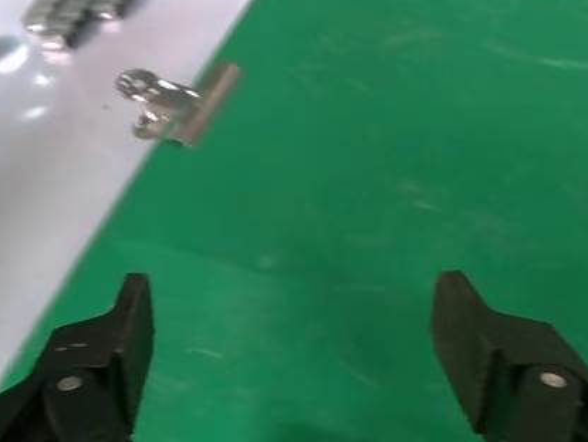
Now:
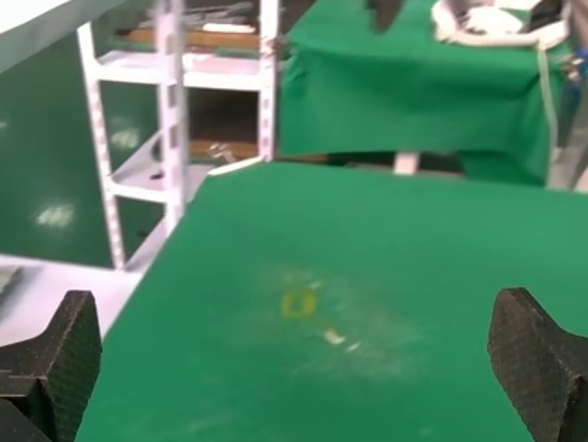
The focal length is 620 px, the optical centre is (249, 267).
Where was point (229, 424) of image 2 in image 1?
[440, 38]
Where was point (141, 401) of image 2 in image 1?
[327, 21]
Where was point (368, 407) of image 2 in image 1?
out of view
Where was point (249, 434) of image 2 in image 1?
[467, 46]
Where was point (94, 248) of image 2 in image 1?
hidden
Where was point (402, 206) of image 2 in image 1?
out of view
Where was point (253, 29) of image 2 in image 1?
out of view
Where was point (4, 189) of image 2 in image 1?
out of view
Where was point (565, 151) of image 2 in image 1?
out of view
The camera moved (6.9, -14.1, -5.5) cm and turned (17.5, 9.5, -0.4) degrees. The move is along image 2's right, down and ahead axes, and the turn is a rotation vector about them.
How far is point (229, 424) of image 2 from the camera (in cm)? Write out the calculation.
Match in image 1: (440, 38)
Lens distortion: small
Without the rotation = (440, 38) rotated by (-17.5, -9.5, 0.4) degrees = (324, 242)
Shift in y = 242 - 424 = -182 px
Pixels from centre = 242 - 267 = -25 px
Depth = (focal length · move down - pixels from centre · move ahead) / shift = (620 · (-14.1) - (-25) · (-5.5)) / (-182) = (-8742 - 137.5) / (-182) = -8879.5 / (-182) = 48.8 cm
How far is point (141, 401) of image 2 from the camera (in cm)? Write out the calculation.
Match in image 1: (327, 21)
Lens distortion: small
Without the rotation = (327, 21) rotated by (-17.5, -9.5, 0.4) degrees = (222, 224)
Shift in y = 224 - 401 = -177 px
Pixels from centre = 224 - 267 = -43 px
Depth = (focal length · move down - pixels from centre · move ahead) / shift = (620 · (-14.1) - (-43) · (-5.5)) / (-177) = (-8742 - 236.5) / (-177) = -8978.5 / (-177) = 50.7 cm
